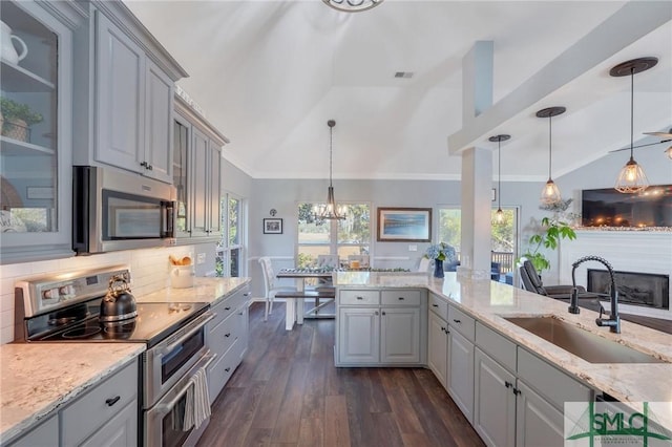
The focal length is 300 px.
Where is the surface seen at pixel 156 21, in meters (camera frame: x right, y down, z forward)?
(-1.21, -1.37, 2.01)

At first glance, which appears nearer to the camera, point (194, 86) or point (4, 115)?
point (4, 115)

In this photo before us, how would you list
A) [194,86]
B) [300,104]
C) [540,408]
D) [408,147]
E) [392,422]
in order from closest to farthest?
[540,408] < [392,422] < [194,86] < [300,104] < [408,147]

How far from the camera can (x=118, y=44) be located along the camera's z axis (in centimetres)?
160

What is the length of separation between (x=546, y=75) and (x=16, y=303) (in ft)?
11.4

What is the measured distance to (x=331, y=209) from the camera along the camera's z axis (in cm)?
498

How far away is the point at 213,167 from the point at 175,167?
77 cm

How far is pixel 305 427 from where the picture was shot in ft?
7.47

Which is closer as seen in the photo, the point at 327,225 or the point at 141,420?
the point at 141,420

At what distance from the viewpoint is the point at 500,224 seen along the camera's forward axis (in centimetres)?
664

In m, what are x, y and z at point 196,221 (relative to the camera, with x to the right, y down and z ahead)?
(-1.34, -0.02, 2.86)

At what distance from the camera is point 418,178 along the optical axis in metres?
6.50

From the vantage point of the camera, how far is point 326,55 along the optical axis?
3.38 metres

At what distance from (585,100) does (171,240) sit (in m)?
3.24

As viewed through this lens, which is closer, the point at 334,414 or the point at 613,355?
the point at 613,355

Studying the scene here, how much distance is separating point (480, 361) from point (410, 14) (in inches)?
116

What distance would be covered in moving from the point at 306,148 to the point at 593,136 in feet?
17.9

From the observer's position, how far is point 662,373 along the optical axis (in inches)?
48.0

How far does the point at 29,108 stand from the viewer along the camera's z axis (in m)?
1.23

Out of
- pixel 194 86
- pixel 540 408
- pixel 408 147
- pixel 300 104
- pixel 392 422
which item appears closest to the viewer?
pixel 540 408

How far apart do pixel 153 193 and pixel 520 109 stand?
2.82 m

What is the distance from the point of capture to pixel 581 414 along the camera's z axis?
1.24 meters

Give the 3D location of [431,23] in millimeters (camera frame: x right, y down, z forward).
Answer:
(897, -1888, 2811)
